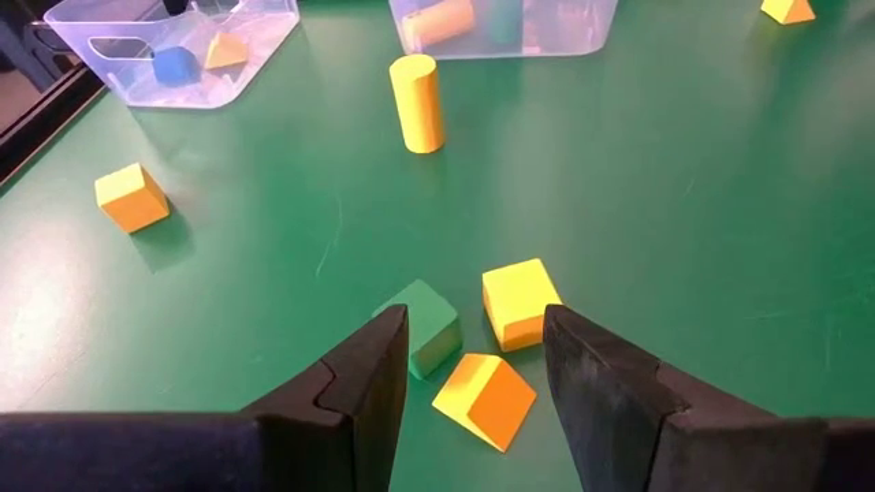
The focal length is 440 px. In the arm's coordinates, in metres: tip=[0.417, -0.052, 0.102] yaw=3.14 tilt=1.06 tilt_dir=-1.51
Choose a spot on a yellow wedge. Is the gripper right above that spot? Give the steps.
Yellow wedge: pixel (486, 398)
Where the gripper would land: (494, 456)
Error right in the picture ≈ -0.001 m
Error up in the picture ≈ 0.019 m
Picture right, in the arm's axes = (cos(yaw), sin(yaw)) = (cos(3.14), sin(3.14)) = (-1.000, 0.002)
Picture up, in the arm's axes = (-sin(yaw), cos(yaw)) = (-0.002, -1.000)
Move = error right × picture right + error up × picture up = -0.001 × (-1.000, 0.002) + 0.019 × (-0.002, -1.000) = (0.001, -0.019) m
Target = tip + move = (0.417, -0.052) + (0.001, -0.019) = (0.418, -0.071) m
Distance to move = √(0.001² + (-0.019)²) = 0.019 m
Lined up (within 0.02 m)? 0.019 < 0.02, so yes
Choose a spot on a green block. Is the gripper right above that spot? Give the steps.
Green block: pixel (427, 325)
Where the gripper would land: (494, 456)
Error right in the picture ≈ -0.025 m
Error up in the picture ≈ 0.048 m
Picture right, in the arm's axes = (cos(yaw), sin(yaw)) = (cos(3.14), sin(3.14)) = (-1.000, 0.002)
Picture up, in the arm's axes = (-sin(yaw), cos(yaw)) = (-0.002, -1.000)
Move = error right × picture right + error up × picture up = -0.025 × (-1.000, 0.002) + 0.048 × (-0.002, -1.000) = (0.025, -0.048) m
Target = tip + move = (0.417, -0.052) + (0.025, -0.048) = (0.442, -0.100) m
Distance to move = √(0.025² + (-0.048)²) = 0.054 m
Lined up (within 0.02 m)? 0.054 ≥ 0.02, so no
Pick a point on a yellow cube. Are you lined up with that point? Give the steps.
Yellow cube: pixel (520, 301)
Where the gripper would land: (494, 456)
Error right in the picture ≈ 0.018 m
Error up in the picture ≈ 0.057 m
Picture right, in the arm's axes = (cos(yaw), sin(yaw)) = (cos(3.14), sin(3.14)) = (-1.000, 0.002)
Picture up, in the arm's axes = (-sin(yaw), cos(yaw)) = (-0.002, -1.000)
Move = error right × picture right + error up × picture up = 0.018 × (-1.000, 0.002) + 0.057 × (-0.002, -1.000) = (-0.018, -0.057) m
Target = tip + move = (0.417, -0.052) + (-0.018, -0.057) = (0.399, -0.109) m
Distance to move = √((-0.018)² + (-0.057)²) = 0.060 m
Lined up (within 0.02 m)? 0.060 ≥ 0.02, so no
